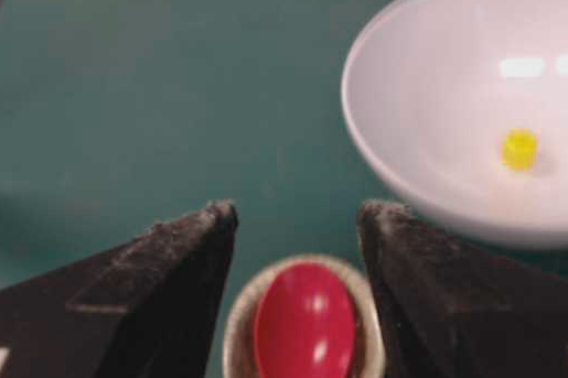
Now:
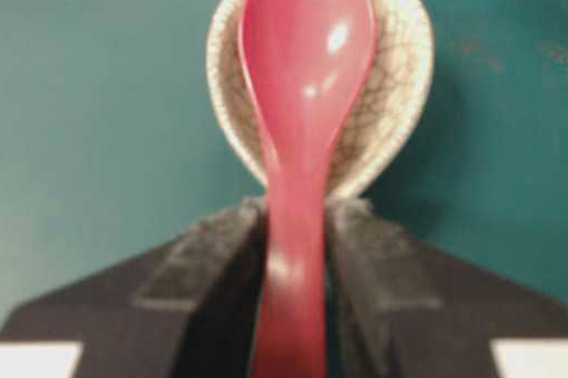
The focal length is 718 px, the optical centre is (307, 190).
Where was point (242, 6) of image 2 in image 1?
[248, 311]
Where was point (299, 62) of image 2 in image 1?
[287, 361]
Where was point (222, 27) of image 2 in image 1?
[233, 331]
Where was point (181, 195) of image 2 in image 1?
out of view
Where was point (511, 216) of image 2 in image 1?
out of view
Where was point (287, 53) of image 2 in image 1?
[278, 354]
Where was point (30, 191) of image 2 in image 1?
out of view
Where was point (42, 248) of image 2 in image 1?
out of view
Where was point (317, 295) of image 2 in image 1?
out of view
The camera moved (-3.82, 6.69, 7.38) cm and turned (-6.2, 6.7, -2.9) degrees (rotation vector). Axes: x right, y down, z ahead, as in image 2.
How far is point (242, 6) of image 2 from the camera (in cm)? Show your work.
In image 1: (248, 311)
Lens distortion: small
Corrected for the turn = (248, 311) rotated by (6.2, -6.7, 2.9) degrees = (159, 228)
Shift in y = 228 - 6 = 222 px
Pixels from centre = 228 - 190 = 38 px
Depth = (focal length * move down - pixels from centre * move ahead) / shift = (718 * 6.69 - 38 * 7.38) / 222 = (4803.42 - 280.44) / 222 = 4522.98 / 222 = 20.4 cm
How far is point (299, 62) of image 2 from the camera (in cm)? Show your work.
In image 1: (287, 361)
Lens distortion: small
Corrected for the turn = (287, 361) rotated by (6.2, -6.7, 2.9) degrees = (197, 279)
Shift in y = 279 - 62 = 217 px
Pixels from centre = 279 - 190 = 89 px
Depth = (focal length * move down - pixels from centre * move ahead) / shift = (718 * 6.69 - 89 * 7.38) / 217 = (4803.42 - 656.82) / 217 = 4146.6 / 217 = 19.1 cm
